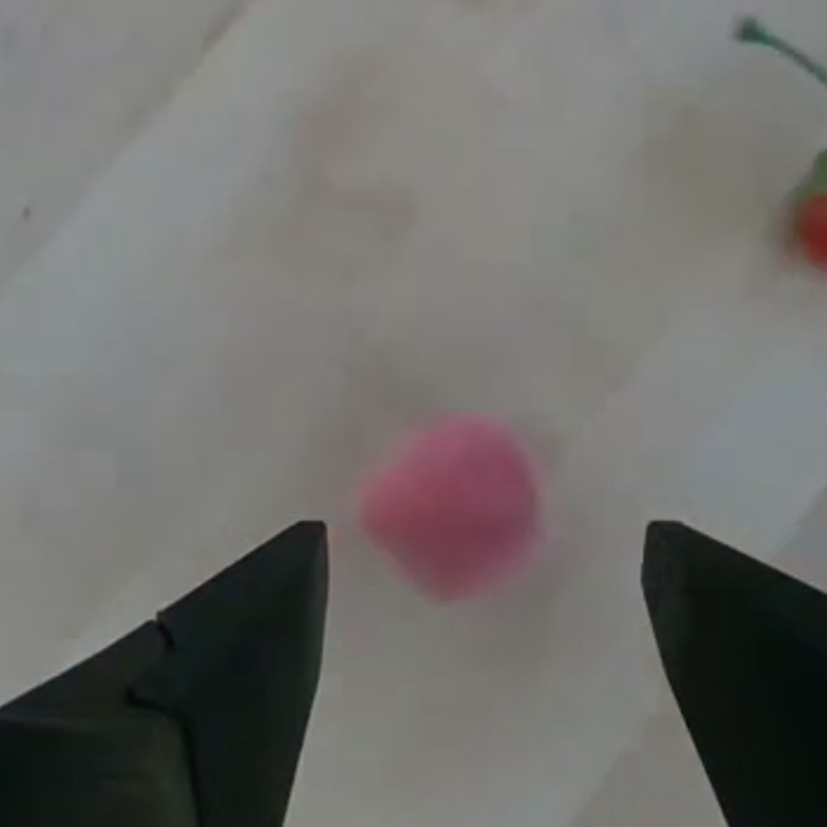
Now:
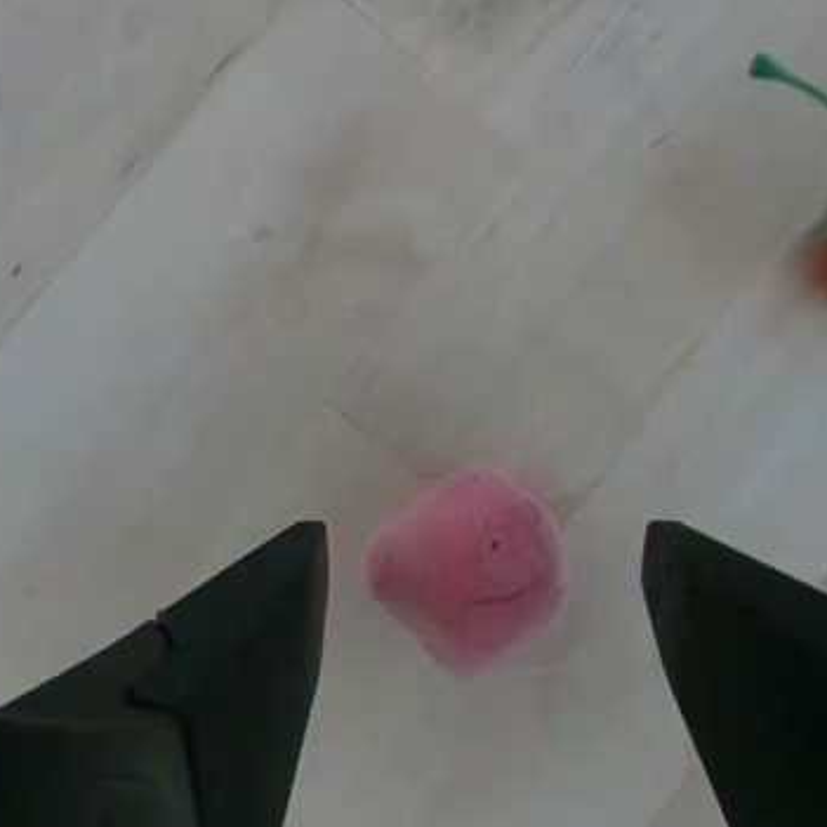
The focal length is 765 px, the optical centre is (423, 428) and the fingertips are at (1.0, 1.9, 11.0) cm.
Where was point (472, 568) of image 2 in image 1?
[460, 507]
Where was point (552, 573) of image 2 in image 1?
[534, 507]
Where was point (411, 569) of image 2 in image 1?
[402, 509]
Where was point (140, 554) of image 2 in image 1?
[139, 493]
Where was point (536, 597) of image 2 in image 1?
[520, 531]
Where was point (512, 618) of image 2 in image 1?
[497, 551]
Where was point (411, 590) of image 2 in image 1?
[401, 527]
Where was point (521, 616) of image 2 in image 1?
[506, 548]
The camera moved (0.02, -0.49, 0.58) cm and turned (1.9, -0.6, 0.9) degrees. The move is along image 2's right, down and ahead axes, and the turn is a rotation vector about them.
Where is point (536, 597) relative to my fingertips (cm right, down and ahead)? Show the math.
Same point in image 1: (520, 531)
Lens distortion: small
With the camera's turn undone = (520, 531) rotated by (-1.9, 0.6, -0.9) degrees = (530, 556)
Shift in y = 556 − 597 = -41 px
Pixels from centre = 556 − 428 = 128 px
Depth = (focal length × move down − pixels from centre × move ahead) ÷ shift = (765 × (-0.49) − 128 × 0.58) ÷ (-41) = (-374.85 − 74.24) ÷ (-41) = -449.09 ÷ (-41) = 11.0 cm
Right of the camera = (x − centre x) × depth ÷ focal length = (536 − 423) × 11.0 ÷ 765 = 1.6 cm
Down from the camera = (y − centre y) × depth ÷ focal length = (597 − 428) × 11.0 ÷ 765 = 2.4 cm
Offset = (right, down, depth) − fingertips = (1.6, 2.4, 11.0) − (1.0, 1.9, 11.0) = (0.6, 0.5, 0.0) cm
Between the fingers? yes
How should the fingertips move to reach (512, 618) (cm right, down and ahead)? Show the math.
Same point in image 1: (497, 551)
Lens distortion: small
With the camera's turn undone = (497, 551) rotated by (-1.9, 0.6, -0.9) degrees = (508, 576)
Shift in y = 576 − 618 = -42 px
Pixels from centre = 576 − 428 = 148 px
Depth = (focal length × move down − pixels from centre × move ahead) ÷ shift = (765 × (-0.49) − 148 × 0.58) ÷ (-42) = (-374.85 − 85.84) ÷ (-42) = -460.69 ÷ (-42) = 11.0 cm
Right of the camera = (x − centre x) × depth ÷ focal length = (512 − 423) × 11.0 ÷ 765 = 1.3 cm
Down from the camera = (y − centre y) × depth ÷ focal length = (618 − 428) × 11.0 ÷ 765 = 2.7 cm
Offset = (right, down, depth) − fingertips = (1.3, 2.7, 11.0) − (1.0, 1.9, 11.0) = (0.3, 0.8, 0.0) cm
Between the fingers? yes
